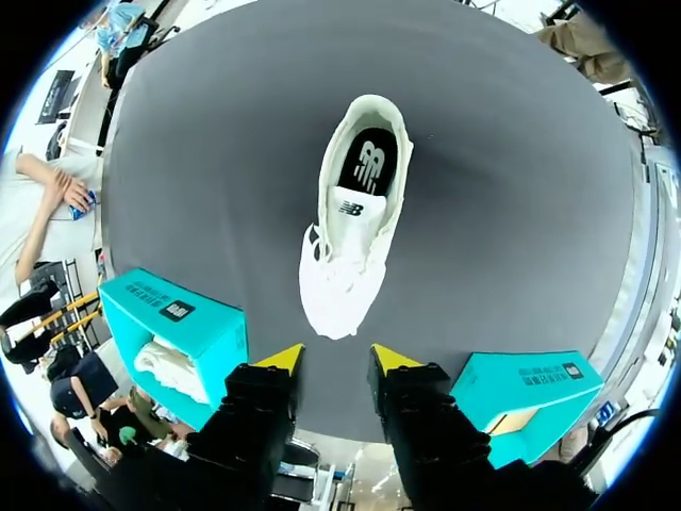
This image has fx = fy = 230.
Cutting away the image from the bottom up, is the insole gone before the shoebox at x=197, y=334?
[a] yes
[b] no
[b]

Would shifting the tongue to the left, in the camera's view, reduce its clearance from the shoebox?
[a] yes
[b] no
[a]

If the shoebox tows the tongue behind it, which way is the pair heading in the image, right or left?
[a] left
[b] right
[a]

